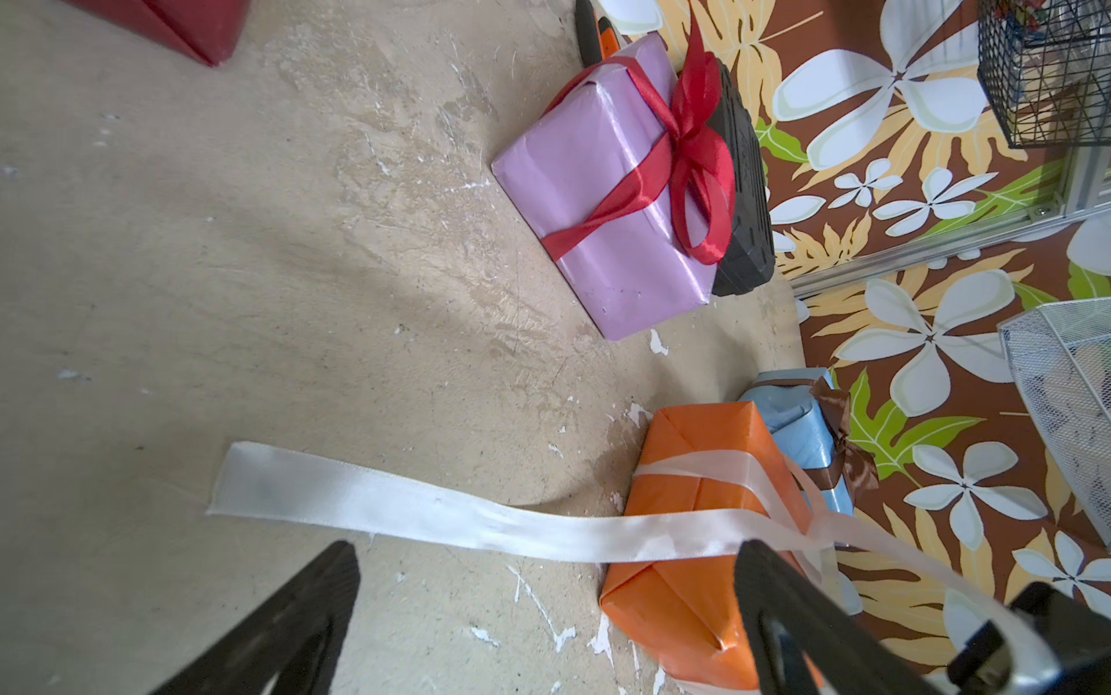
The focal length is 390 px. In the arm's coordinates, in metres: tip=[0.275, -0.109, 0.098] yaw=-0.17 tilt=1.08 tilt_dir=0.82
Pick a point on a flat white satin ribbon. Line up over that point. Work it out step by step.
Flat white satin ribbon: pixel (420, 512)
Where the gripper would land: (392, 542)
Error right in the picture ≈ 0.010 m
Error up in the picture ≈ 0.010 m
Picture right, in the arm's axes = (cos(yaw), sin(yaw)) = (cos(-0.17), sin(-0.17)) = (0.986, -0.169)
Picture up, in the arm's axes = (-sin(yaw), cos(yaw)) = (0.169, 0.986)
Move = error right * picture right + error up * picture up = 0.010 * (0.986, -0.169) + 0.010 * (0.169, 0.986) = (0.012, 0.008) m
New position = tip + move = (0.275, -0.109) + (0.012, 0.008) = (0.287, -0.101) m
Length of the move = sqrt(0.012^2 + 0.008^2) = 0.014 m
Lined up before moving (within 0.02 m)? 0.014 < 0.02, so yes
